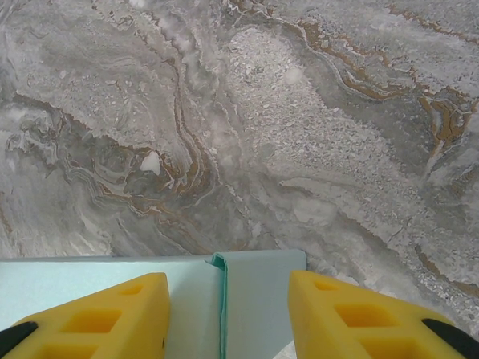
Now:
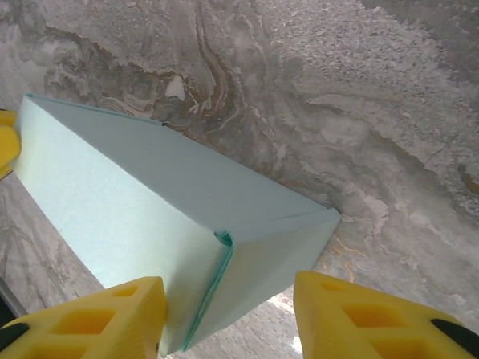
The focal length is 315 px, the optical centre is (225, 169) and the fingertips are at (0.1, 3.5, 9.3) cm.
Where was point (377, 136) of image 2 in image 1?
[344, 217]
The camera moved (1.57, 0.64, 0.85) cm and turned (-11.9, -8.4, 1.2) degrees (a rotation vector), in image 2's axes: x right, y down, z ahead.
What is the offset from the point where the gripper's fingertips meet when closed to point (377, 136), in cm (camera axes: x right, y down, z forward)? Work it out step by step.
In image 1: (344, 217)
Lens distortion: small
Corrected for the turn = (344, 217) rotated by (11.9, 8.4, -1.2) degrees = (399, 149)
Parallax in x = 399 - 377 = 22 px
Pixels from centre = 399 - 225 = 174 px
Depth = (focal length · move right - pixels from centre · move ahead) / parallax = (315 · 1.57 - 174 · 0.85) / 22 = (494.55 - 147.9) / 22 = 346.65 / 22 = 15.8 cm
Right of the camera = (x - centre x) · depth / focal length = (377 - 225) · 15.8 / 315 = 7.6 cm
Down from the camera = (y - centre y) · depth / focal length = (136 - 169) · 15.8 / 315 = -1.7 cm
Offset = (right, down, depth) - fingertips = (7.6, -1.7, 15.8) - (0.1, 3.5, 9.3) = (7.5, -5.2, 6.5) cm
Between the fingers? no
